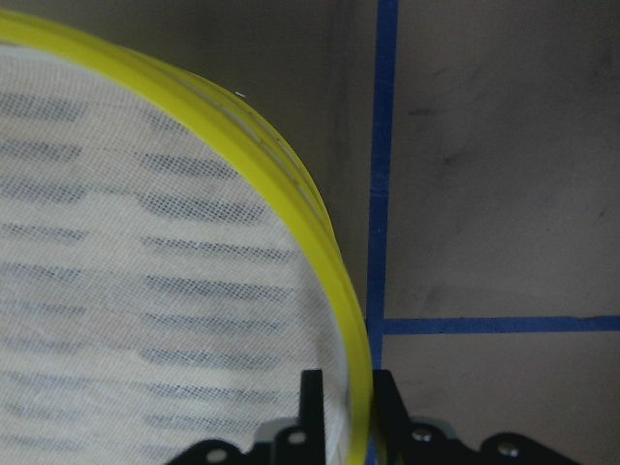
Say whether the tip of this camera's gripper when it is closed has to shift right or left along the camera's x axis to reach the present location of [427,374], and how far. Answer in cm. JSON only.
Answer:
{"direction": "right", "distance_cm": 5.6}

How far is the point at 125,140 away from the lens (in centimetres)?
13.6

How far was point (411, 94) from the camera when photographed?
226 millimetres

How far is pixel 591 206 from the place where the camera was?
244mm

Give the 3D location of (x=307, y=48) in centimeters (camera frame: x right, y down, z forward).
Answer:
(-0.4, -8.8, 21.8)

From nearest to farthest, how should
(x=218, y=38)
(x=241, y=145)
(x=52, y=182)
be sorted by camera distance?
(x=241, y=145)
(x=52, y=182)
(x=218, y=38)

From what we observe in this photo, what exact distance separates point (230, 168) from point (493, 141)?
155 mm

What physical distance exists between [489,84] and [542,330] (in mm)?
145

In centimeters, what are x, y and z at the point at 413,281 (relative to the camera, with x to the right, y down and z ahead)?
(5.5, 2.9, 25.1)

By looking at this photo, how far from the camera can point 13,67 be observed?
126mm

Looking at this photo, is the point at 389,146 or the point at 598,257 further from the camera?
the point at 598,257

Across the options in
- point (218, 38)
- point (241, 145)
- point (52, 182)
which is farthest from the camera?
point (218, 38)

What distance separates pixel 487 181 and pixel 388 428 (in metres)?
0.159

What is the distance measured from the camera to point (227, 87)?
0.221m

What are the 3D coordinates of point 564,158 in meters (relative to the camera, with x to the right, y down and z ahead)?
(0.132, -0.038, 0.237)

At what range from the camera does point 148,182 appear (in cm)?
14.2

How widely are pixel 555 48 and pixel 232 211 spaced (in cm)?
18.7

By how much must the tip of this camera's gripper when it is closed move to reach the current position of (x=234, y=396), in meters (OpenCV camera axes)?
(-0.040, 0.001, 0.004)

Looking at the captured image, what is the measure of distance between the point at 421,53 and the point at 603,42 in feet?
0.302

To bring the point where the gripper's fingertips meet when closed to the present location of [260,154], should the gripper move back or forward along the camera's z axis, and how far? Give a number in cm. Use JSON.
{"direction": "back", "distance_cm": 4.4}

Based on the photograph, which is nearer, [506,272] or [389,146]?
[389,146]

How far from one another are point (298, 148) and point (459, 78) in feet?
0.289

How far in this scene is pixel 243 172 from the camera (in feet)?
0.374

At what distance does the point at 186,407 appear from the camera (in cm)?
16.4

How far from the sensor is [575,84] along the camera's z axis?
0.747ft

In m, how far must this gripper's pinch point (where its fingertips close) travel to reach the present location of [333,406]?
0.009

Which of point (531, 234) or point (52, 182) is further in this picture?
point (531, 234)
